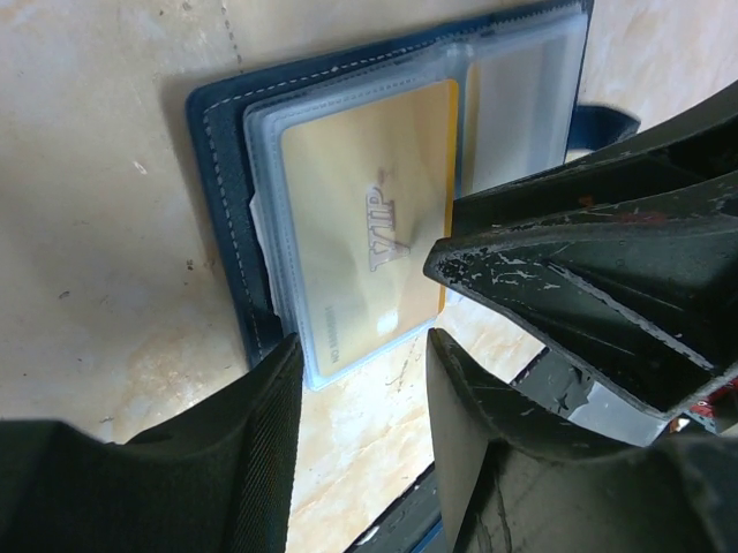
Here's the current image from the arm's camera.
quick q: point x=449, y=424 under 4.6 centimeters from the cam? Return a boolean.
false

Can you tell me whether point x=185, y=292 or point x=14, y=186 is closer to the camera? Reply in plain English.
That would be point x=14, y=186.

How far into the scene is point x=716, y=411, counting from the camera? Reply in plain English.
Around 13.7 centimeters.

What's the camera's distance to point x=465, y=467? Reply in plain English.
Its depth is about 8.3 centimeters.

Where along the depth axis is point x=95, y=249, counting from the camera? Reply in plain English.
Roughly 10.8 centimeters from the viewpoint.

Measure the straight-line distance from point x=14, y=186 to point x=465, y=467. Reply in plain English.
About 9.7 centimeters, straight-line.

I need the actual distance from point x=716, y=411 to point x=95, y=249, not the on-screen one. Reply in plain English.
Roughly 16.4 centimeters in a straight line.

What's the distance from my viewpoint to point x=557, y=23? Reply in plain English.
The depth is 16.7 centimeters.

